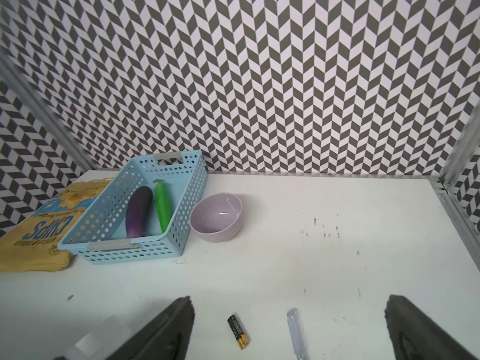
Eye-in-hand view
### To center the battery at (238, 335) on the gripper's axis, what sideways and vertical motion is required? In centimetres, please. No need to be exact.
5 to the left, then 26 down

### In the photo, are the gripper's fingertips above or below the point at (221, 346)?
above

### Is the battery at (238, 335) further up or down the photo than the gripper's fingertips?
down

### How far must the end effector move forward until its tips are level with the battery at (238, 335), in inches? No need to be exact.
5

